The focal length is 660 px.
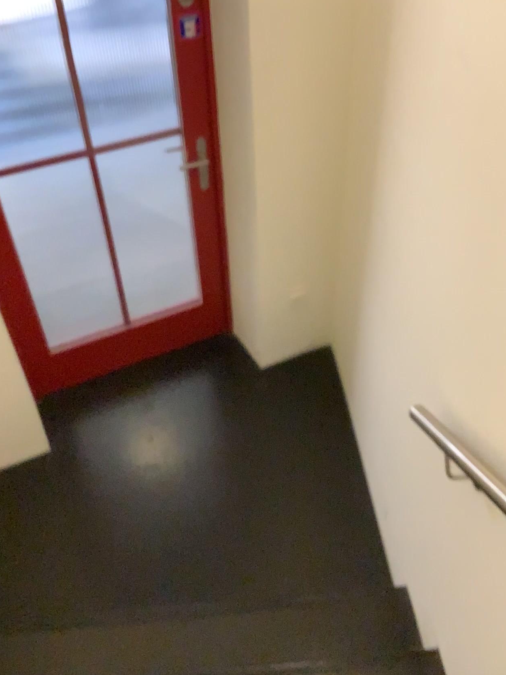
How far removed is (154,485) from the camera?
2.72 meters

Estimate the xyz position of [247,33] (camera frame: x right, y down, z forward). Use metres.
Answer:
(-0.02, -0.99, 2.13)

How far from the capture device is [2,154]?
2.36m

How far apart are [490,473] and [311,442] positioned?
163 cm

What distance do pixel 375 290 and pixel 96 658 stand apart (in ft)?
4.75

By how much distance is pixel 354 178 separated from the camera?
2368 millimetres

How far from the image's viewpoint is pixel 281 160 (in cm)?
250

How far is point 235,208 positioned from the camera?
2759mm

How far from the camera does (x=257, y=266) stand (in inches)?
109

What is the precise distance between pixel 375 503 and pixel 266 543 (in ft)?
1.45

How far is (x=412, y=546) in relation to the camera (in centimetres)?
202

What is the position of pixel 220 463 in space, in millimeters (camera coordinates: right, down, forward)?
(-137, 537, 2792)

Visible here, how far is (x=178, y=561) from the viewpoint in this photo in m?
2.46

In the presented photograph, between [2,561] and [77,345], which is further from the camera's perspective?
[77,345]

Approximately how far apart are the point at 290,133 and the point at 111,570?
1.75m

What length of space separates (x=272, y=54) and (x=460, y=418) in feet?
4.63

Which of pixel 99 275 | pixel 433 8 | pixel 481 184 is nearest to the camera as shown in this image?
pixel 481 184

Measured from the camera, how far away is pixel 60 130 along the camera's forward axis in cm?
247

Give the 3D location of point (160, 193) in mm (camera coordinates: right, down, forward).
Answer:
(-476, -737, 3358)

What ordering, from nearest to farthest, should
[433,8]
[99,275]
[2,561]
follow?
[433,8] < [2,561] < [99,275]

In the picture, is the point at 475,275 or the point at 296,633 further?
the point at 296,633

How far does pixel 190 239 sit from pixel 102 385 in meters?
0.97

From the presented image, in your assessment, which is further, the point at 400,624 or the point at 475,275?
the point at 400,624
